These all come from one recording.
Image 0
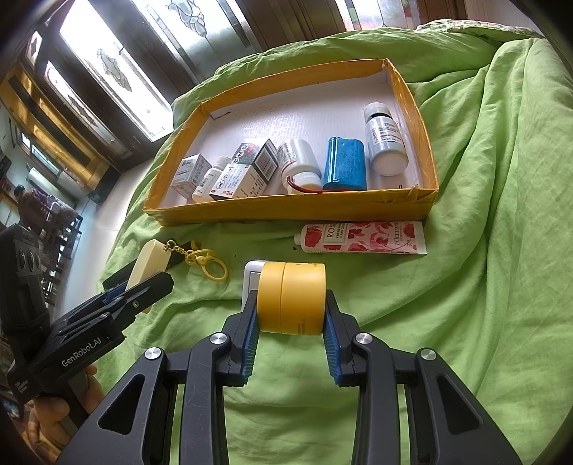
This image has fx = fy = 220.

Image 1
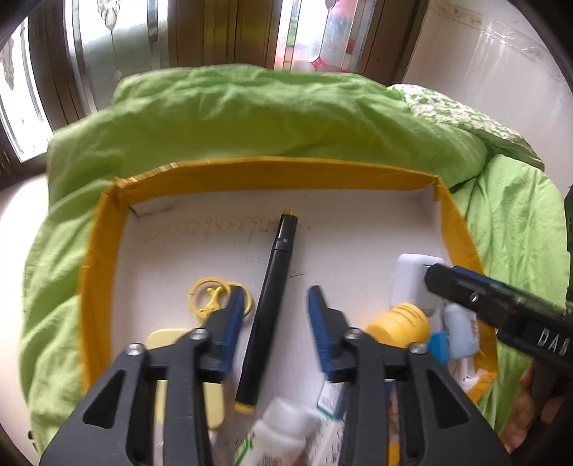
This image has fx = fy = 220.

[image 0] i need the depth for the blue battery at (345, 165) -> 0.169m
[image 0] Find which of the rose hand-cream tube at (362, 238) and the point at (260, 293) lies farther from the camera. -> the rose hand-cream tube at (362, 238)
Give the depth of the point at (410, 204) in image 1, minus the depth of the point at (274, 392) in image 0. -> 0.080m
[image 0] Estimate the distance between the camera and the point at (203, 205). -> 0.190m
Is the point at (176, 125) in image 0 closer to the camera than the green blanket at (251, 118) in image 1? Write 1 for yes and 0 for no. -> 0
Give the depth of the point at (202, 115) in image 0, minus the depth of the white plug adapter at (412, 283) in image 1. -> 0.179m
